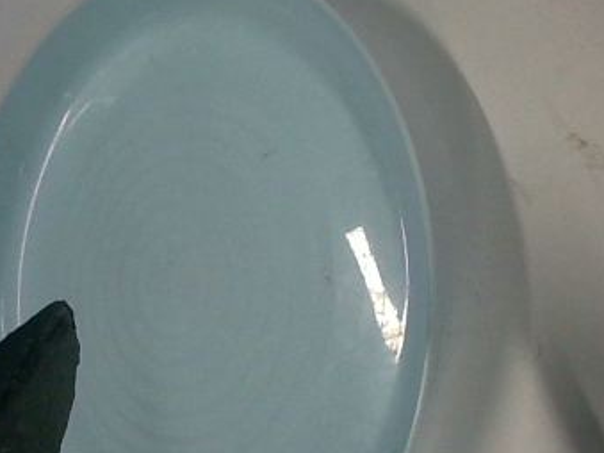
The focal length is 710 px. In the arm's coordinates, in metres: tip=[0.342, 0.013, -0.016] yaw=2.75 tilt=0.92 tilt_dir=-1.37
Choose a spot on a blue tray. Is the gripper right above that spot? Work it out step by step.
Blue tray: pixel (196, 263)
Going straight down, the gripper lands at: (528, 326)
Error right in the picture ≈ -0.094 m
Error up in the picture ≈ 0.015 m
Picture right, in the arm's axes = (cos(yaw), sin(yaw)) = (cos(2.75), sin(2.75)) = (-0.924, 0.382)
Picture up, in the arm's axes = (-sin(yaw), cos(yaw)) = (-0.382, -0.924)
Move = error right × picture right + error up × picture up = -0.094 × (-0.924, 0.382) + 0.015 × (-0.382, -0.924) = (0.081, -0.050) m
New position = tip + move = (0.342, 0.013) + (0.081, -0.050) = (0.423, -0.037) m
Length of the move = √(0.081² + (-0.050)²) = 0.095 m
Lined up (within 0.02 m)? 0.095 ≥ 0.02, so no
